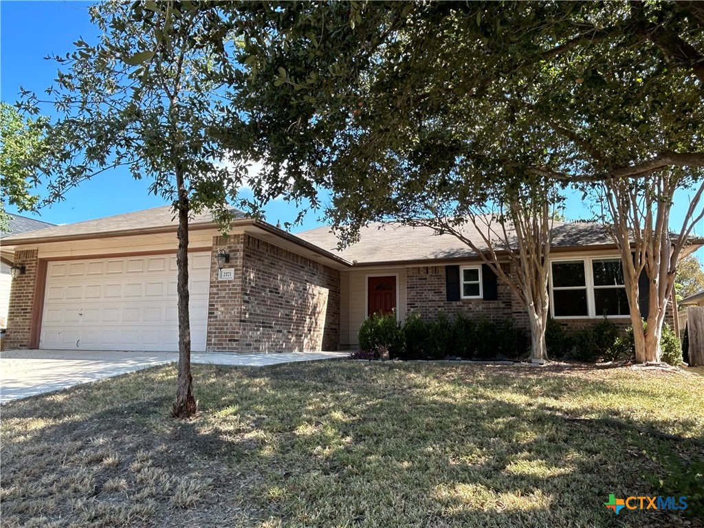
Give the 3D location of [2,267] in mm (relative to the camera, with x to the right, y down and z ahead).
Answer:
(-12851, 139, 15695)

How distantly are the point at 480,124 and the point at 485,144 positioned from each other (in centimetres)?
44

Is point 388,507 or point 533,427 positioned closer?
point 388,507

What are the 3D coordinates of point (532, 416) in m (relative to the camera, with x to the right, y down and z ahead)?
(1.93, 1.63, 4.58)

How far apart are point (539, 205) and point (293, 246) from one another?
5.94 m

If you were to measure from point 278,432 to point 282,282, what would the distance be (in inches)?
282

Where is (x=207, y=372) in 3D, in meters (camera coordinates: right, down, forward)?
(-2.26, 1.69, 6.67)

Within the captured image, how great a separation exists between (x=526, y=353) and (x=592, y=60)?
8.35 metres

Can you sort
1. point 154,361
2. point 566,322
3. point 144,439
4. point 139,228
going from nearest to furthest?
point 144,439
point 154,361
point 139,228
point 566,322

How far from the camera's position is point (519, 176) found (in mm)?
5188

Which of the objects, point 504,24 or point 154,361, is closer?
point 504,24

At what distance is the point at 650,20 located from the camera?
3.68m

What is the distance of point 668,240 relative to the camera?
8906 millimetres

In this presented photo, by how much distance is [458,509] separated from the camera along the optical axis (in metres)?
2.63

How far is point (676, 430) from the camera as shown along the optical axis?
4.09 metres

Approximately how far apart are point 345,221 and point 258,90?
413 cm

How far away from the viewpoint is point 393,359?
10328 millimetres

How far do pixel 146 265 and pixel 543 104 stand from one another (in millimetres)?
9376

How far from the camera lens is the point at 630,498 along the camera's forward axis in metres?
2.72

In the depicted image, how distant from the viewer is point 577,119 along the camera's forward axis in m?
5.15

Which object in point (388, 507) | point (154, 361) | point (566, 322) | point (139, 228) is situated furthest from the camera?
point (566, 322)

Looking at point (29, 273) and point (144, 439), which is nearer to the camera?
point (144, 439)

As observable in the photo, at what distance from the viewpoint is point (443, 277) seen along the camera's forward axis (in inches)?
500
